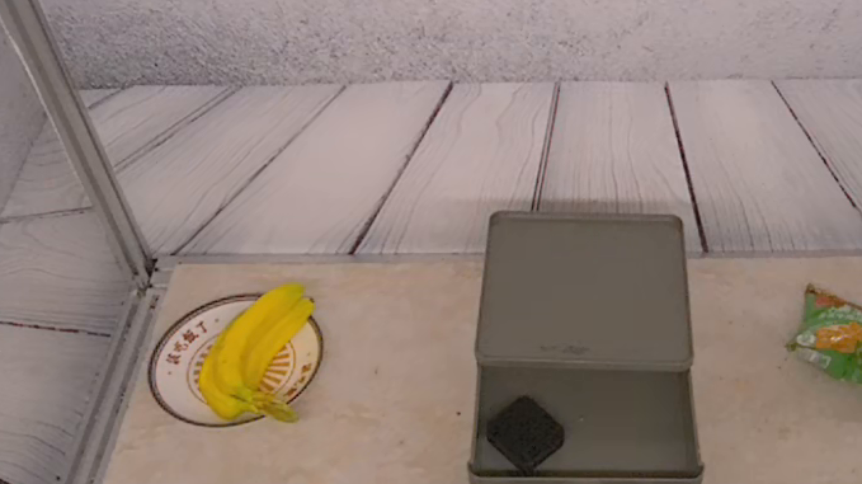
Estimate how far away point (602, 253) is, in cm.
94.5
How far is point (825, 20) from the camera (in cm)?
102.9
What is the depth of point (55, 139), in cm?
108.4
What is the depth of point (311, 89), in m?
1.087
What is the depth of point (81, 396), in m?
1.154
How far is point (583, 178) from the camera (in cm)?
118.2
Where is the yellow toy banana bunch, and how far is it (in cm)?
(235, 376), 105.1 cm
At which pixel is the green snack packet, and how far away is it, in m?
(853, 342), 1.089 m
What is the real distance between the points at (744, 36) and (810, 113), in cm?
13.3
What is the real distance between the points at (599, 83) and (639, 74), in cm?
4.5
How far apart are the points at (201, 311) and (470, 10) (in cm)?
48.4
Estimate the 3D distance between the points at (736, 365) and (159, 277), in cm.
75.2
